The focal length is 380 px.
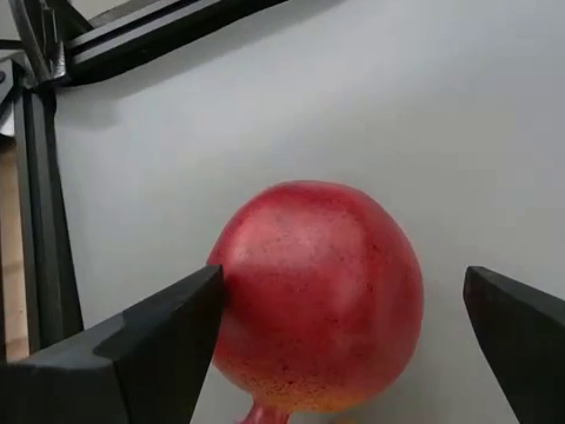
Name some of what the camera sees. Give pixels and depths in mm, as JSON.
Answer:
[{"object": "round red fruit", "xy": [318, 293], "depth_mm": 103}]

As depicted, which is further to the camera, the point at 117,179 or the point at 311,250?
the point at 117,179

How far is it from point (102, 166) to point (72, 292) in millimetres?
69

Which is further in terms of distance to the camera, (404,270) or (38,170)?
(38,170)

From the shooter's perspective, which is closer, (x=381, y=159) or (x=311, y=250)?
(x=311, y=250)

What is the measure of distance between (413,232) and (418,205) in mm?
13

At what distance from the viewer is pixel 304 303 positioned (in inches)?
4.08

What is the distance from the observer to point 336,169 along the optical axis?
0.612ft

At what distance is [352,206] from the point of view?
113 millimetres

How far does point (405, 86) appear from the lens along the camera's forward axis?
188mm

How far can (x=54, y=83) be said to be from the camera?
23.4cm

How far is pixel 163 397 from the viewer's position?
0.07 metres

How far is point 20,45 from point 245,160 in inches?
6.10

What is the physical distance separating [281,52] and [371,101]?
2.35 inches

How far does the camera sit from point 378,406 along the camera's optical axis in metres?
0.15

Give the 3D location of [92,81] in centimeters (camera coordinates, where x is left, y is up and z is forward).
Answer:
(11.4, 7.8, 23.8)

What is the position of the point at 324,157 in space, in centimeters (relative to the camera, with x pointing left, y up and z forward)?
(-2.1, 2.7, 19.0)

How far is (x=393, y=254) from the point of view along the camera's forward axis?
11.0 centimetres
